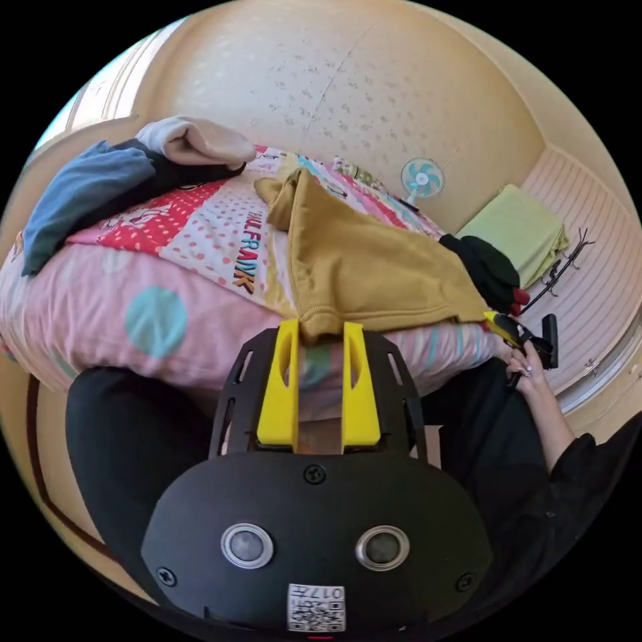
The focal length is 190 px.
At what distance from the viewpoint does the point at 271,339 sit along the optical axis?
10.4 centimetres

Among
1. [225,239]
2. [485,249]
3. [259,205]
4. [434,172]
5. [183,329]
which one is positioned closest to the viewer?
[183,329]

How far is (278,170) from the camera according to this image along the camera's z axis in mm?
552

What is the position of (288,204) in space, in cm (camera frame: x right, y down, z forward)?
(-5.1, -17.7, 23.4)

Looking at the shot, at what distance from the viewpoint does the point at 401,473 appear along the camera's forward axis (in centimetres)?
4.5

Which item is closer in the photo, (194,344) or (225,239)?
(194,344)

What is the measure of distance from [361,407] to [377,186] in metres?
1.781

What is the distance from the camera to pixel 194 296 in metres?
0.153

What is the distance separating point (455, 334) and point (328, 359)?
0.286 m

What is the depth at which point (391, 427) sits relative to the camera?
0.065 metres

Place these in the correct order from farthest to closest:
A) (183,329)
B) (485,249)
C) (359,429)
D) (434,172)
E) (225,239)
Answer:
(434,172) → (485,249) → (225,239) → (183,329) → (359,429)

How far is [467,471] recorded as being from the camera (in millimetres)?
245

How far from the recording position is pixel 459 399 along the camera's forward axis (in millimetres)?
383

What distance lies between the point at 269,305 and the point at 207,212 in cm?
20.6

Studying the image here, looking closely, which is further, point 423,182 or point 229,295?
point 423,182

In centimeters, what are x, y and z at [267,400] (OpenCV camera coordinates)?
(-2.4, 3.0, 7.4)

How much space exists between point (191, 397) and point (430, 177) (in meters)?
2.020

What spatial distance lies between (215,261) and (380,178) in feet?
6.320

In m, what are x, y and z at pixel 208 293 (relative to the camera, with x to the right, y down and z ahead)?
(-0.111, -0.033, 0.160)

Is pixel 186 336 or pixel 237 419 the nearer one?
pixel 237 419

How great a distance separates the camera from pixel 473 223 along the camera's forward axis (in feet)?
5.726

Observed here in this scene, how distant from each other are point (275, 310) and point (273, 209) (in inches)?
6.45

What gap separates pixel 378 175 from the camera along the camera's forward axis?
138.1 cm
